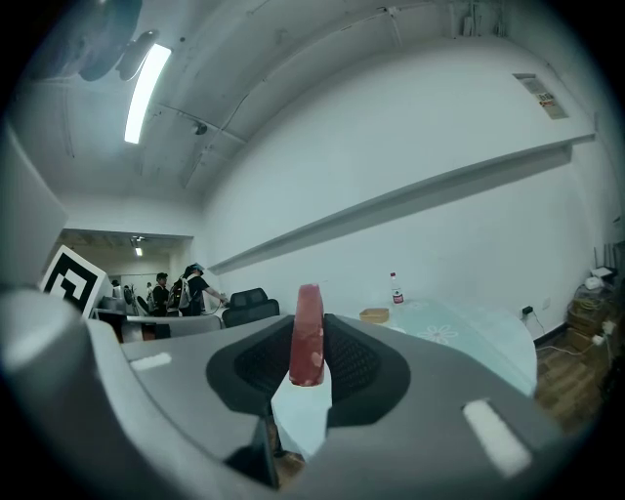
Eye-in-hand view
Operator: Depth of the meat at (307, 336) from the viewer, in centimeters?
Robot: 9.3 centimeters
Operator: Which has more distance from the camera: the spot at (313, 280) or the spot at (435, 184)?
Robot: The spot at (313, 280)
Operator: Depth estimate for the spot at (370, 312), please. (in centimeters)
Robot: 84.5 centimeters
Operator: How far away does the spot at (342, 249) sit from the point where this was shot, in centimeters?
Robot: 123.3 centimeters
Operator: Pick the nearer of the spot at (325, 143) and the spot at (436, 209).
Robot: The spot at (436, 209)
